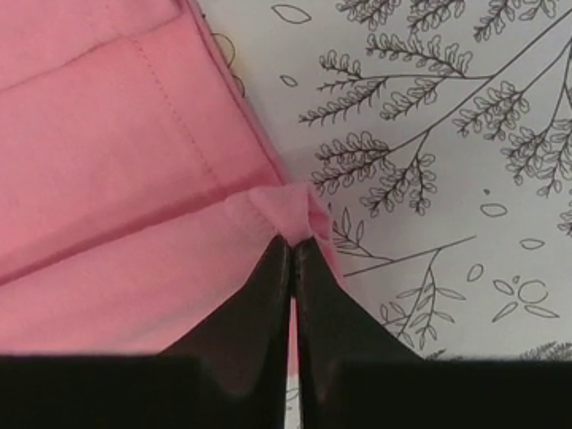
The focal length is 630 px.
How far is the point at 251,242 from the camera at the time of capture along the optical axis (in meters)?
0.175

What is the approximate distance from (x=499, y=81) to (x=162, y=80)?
0.289 ft

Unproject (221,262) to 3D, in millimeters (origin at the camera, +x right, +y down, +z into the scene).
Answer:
(-18, 14, 182)

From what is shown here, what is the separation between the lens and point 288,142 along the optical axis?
172 millimetres

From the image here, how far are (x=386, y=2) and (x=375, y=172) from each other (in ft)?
0.150

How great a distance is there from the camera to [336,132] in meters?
0.169

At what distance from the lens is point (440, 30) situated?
0.152 m

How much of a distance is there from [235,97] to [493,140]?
0.228ft

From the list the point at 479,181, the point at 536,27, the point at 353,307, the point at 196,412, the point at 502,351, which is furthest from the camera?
the point at 502,351

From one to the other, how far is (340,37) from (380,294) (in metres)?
0.078

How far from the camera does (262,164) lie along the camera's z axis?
0.172m

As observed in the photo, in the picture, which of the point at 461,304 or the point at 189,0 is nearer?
the point at 189,0

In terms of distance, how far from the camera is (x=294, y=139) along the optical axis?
0.171m

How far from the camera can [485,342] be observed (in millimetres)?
191

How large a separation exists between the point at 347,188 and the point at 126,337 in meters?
0.086

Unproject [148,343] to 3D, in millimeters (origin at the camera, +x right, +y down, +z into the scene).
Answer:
(-43, 41, 202)

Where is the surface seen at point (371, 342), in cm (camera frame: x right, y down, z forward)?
(1.1, 1.7, 8.5)

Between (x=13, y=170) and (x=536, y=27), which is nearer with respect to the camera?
(x=536, y=27)

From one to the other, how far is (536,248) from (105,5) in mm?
134

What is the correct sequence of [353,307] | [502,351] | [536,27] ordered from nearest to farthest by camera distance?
1. [353,307]
2. [536,27]
3. [502,351]

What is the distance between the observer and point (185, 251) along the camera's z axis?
0.182m

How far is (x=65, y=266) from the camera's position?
19.2cm

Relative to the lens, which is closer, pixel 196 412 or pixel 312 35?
pixel 196 412
